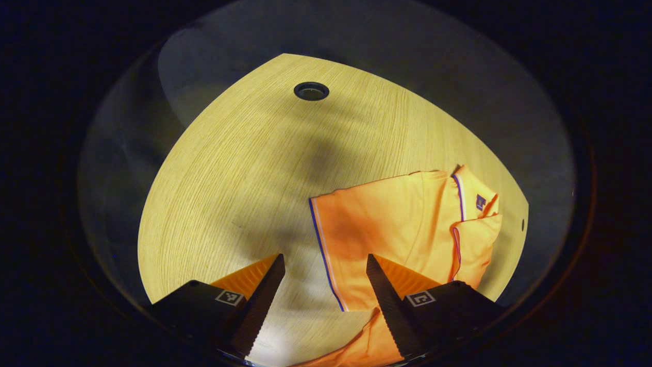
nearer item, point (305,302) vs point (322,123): point (305,302)
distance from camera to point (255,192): 16.1 centimeters
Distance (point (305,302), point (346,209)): 12.6 centimeters
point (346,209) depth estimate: 17.2 centimeters
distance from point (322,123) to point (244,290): 21.5 centimeters
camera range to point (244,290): 7.5 centimeters
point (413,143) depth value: 21.6 centimeters
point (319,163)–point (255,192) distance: 7.9 centimeters
